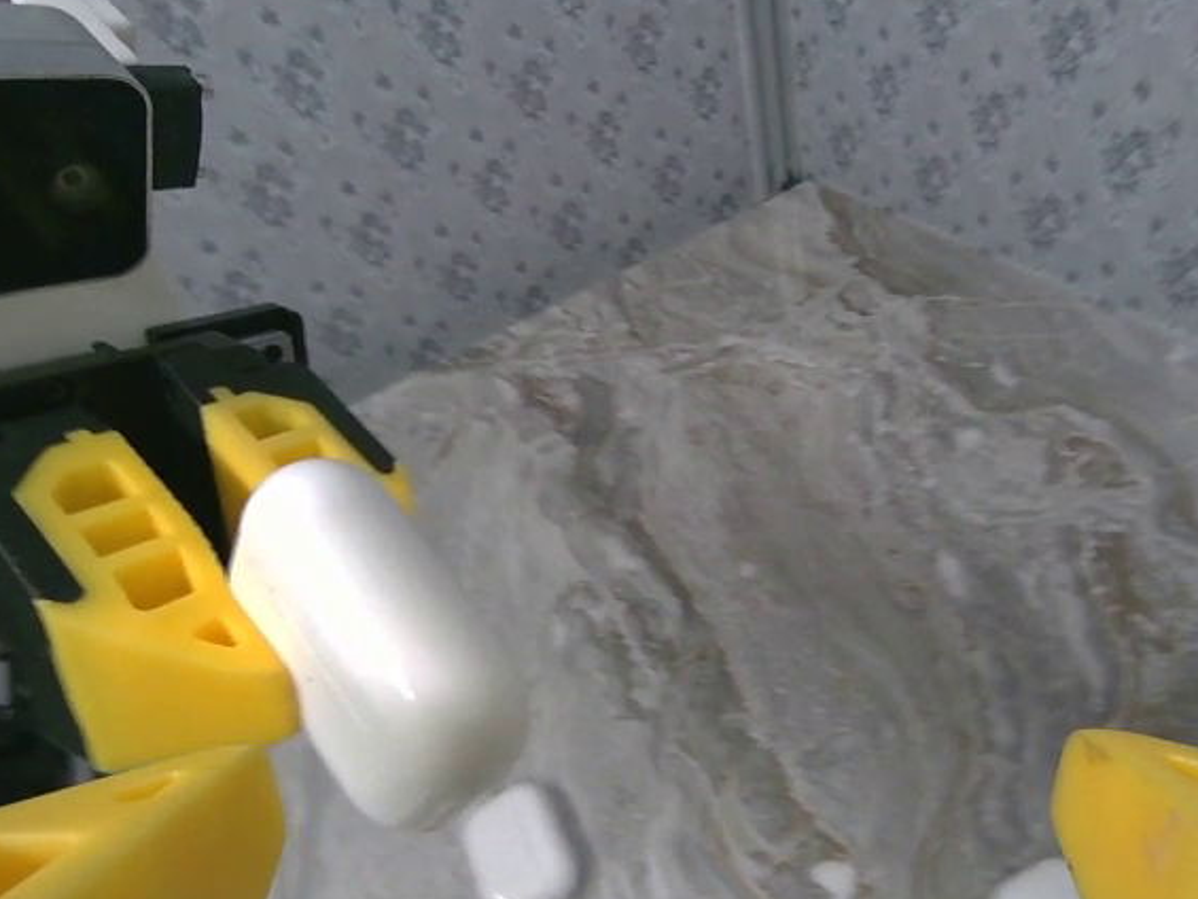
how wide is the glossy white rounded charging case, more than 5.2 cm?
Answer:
No.
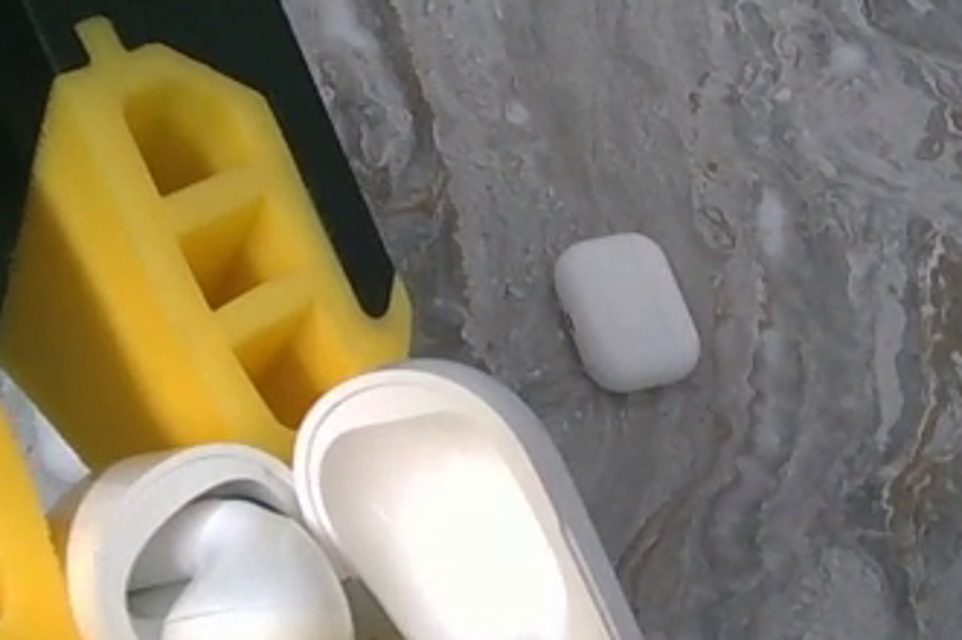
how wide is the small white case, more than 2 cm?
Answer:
Yes.
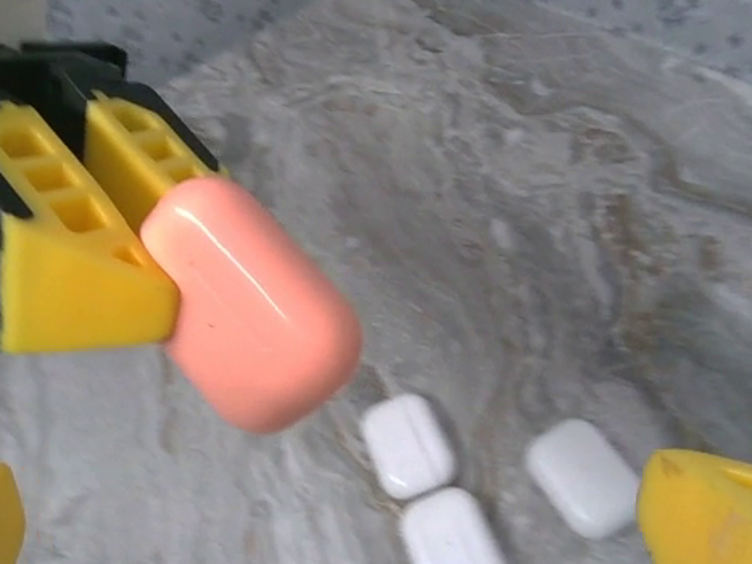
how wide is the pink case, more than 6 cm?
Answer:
No.
